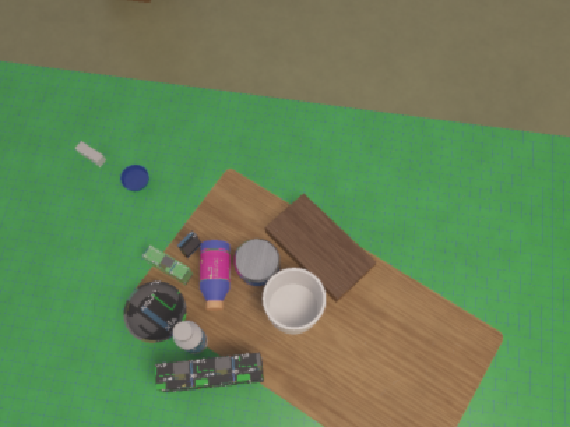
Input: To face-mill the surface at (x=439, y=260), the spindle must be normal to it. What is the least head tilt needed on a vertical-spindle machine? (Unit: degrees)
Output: 0
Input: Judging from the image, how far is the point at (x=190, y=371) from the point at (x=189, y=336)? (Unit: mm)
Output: 59
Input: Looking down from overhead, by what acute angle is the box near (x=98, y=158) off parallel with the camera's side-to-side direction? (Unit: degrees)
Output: 34
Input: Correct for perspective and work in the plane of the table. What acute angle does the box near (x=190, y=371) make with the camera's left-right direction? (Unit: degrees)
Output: 6
